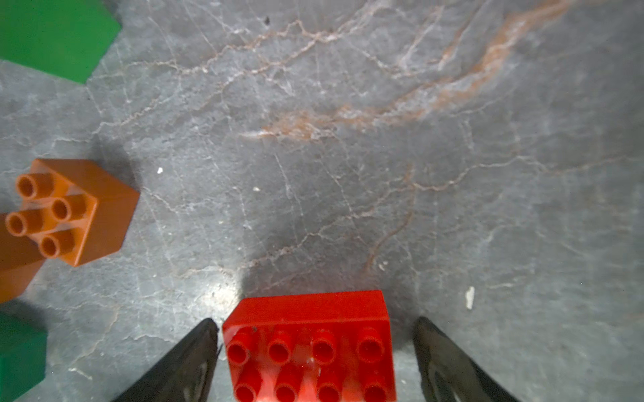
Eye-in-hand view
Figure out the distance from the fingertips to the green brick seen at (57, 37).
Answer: The green brick seen at (57, 37) is 146 mm away.
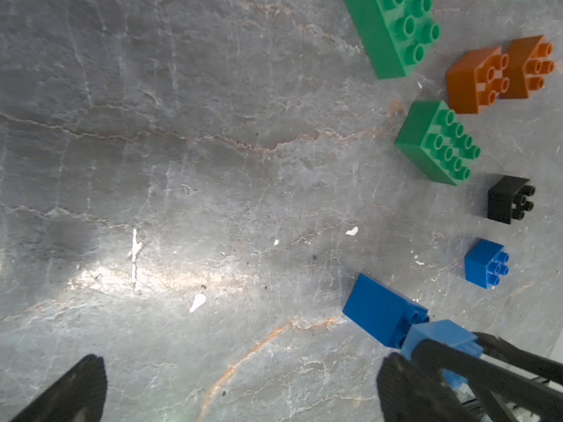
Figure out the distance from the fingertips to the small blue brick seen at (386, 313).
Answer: The small blue brick seen at (386, 313) is 141 mm away.
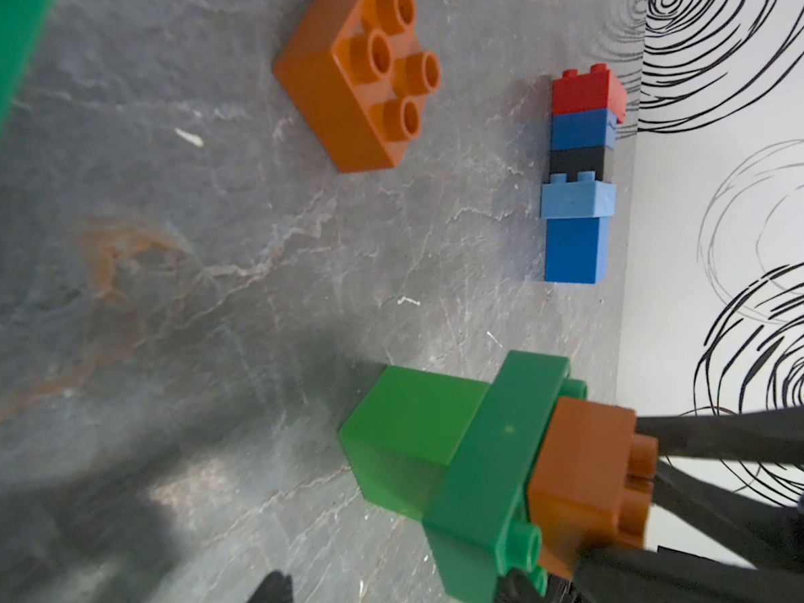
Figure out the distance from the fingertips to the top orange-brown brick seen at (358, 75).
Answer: The top orange-brown brick seen at (358, 75) is 105 mm away.
